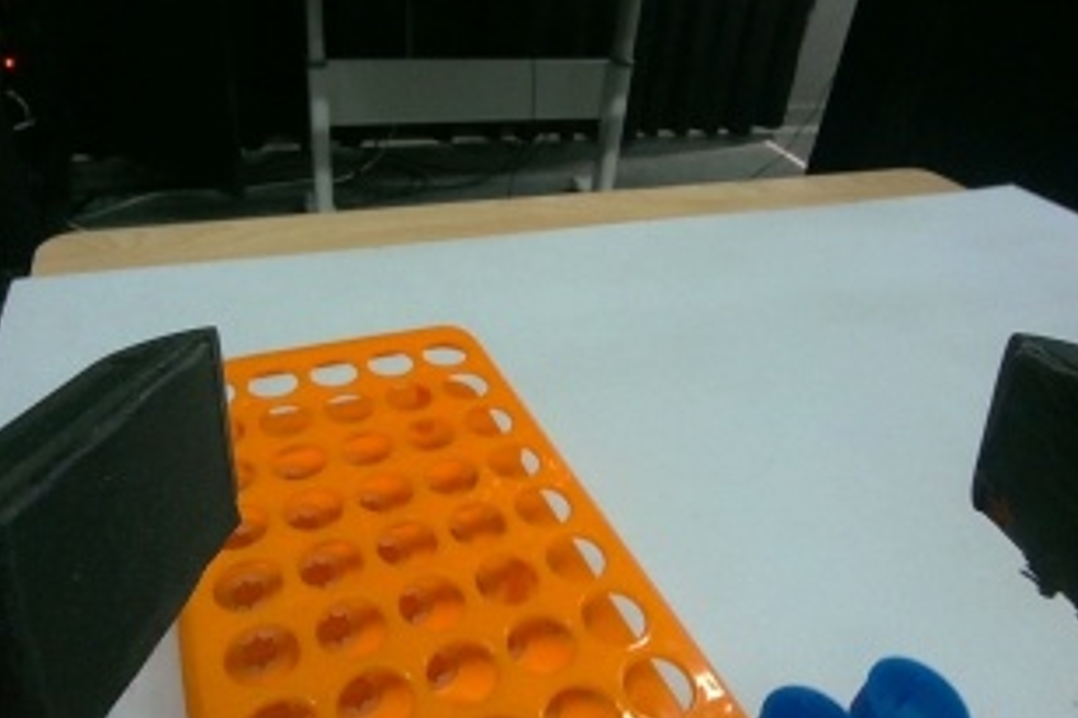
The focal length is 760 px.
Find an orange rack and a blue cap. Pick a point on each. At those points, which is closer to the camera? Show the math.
Orange rack: at (425, 611), depth ≈ 21.6 cm
Blue cap: at (911, 712), depth ≈ 12.2 cm
Depths: 12.2 < 21.6
Closer to the camera: blue cap
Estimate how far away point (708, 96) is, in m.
2.625
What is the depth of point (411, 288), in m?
0.443
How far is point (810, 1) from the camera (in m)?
2.566
